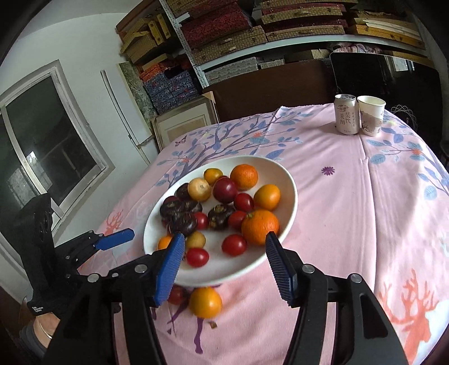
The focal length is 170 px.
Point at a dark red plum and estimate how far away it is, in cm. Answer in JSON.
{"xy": [224, 189], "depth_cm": 26.7}
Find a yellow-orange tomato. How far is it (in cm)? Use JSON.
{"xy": [205, 302], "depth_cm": 15.6}
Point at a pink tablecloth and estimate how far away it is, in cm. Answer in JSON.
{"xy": [351, 196], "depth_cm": 21.2}
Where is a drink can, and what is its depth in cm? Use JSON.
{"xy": [346, 116], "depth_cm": 29.6}
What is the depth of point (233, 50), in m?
0.864
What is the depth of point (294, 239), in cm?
20.7
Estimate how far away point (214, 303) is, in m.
0.157
